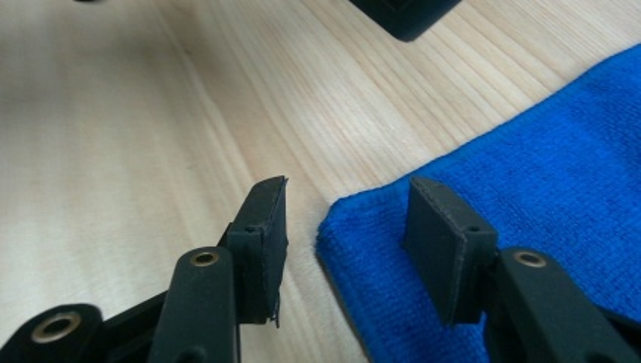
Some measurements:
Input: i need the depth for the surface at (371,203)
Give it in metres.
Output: 0.120 m
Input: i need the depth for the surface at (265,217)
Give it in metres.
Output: 0.075 m
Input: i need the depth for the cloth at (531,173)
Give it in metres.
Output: 0.124 m
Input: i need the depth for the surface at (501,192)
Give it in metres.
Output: 0.120 m
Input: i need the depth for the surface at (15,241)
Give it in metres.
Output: 0.117 m
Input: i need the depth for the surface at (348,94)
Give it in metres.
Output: 0.145 m
